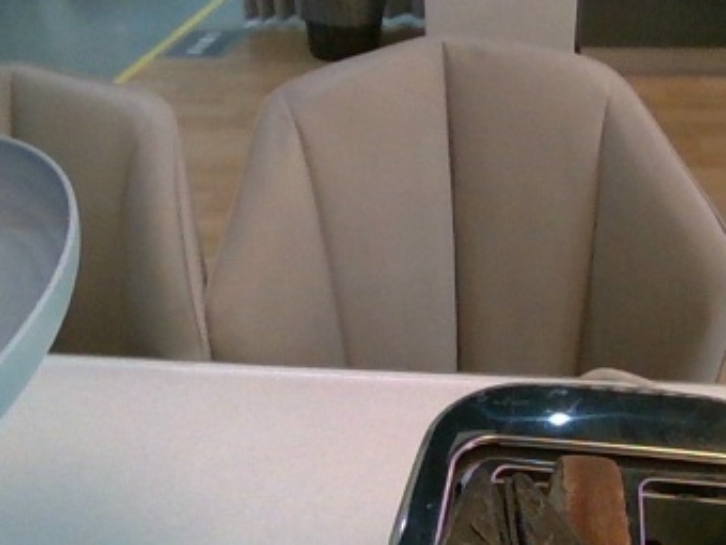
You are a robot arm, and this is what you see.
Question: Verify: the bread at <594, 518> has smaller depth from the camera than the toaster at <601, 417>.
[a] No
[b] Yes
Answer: [b]

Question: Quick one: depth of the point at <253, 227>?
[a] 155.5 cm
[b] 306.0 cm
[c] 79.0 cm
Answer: [c]

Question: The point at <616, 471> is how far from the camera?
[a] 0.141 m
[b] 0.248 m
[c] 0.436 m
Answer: [b]

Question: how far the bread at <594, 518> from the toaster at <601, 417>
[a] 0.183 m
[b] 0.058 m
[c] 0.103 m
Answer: [c]

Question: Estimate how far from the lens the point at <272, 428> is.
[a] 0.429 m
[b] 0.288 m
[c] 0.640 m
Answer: [c]

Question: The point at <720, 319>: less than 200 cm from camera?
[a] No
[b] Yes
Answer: [b]

